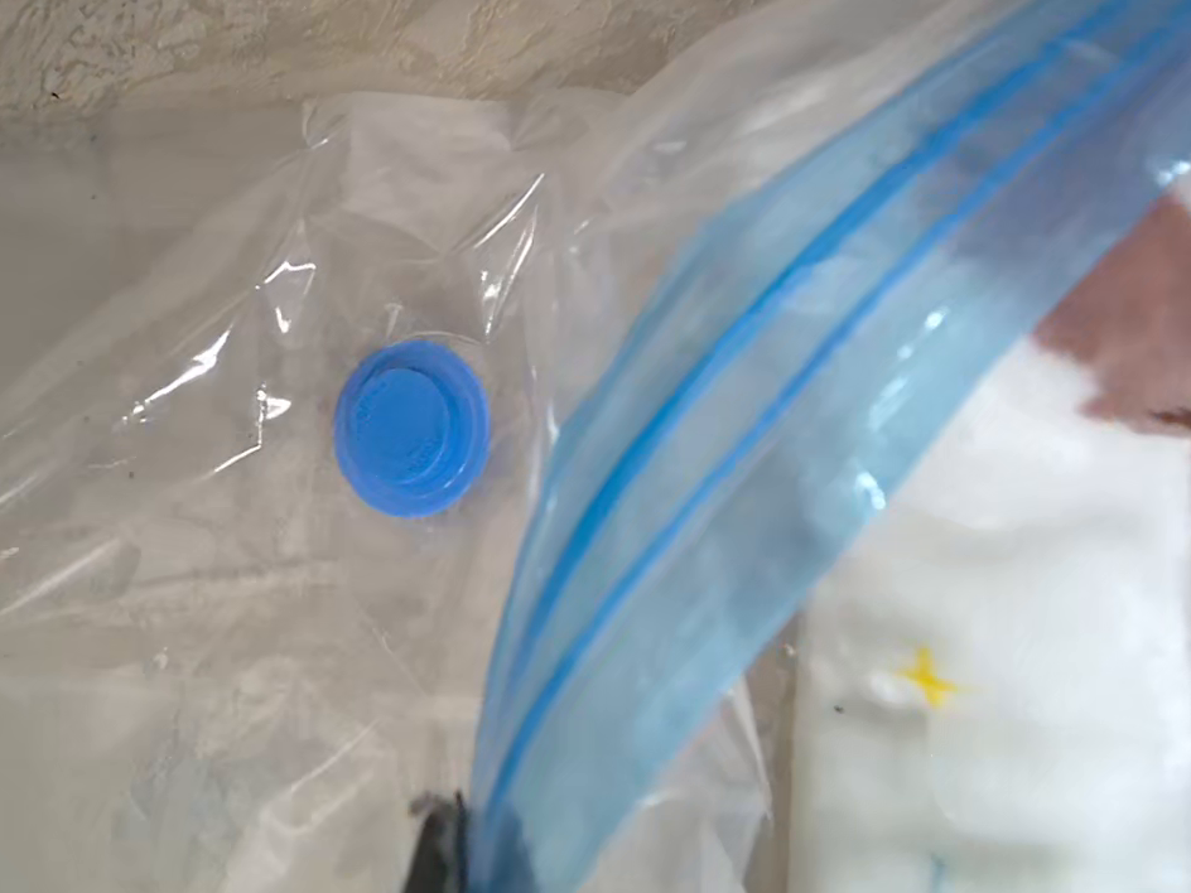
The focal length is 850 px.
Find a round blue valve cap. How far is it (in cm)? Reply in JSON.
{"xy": [408, 404], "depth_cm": 26.7}
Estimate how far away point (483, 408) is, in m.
0.267
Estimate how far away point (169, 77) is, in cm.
34.1
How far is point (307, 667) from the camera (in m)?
0.280
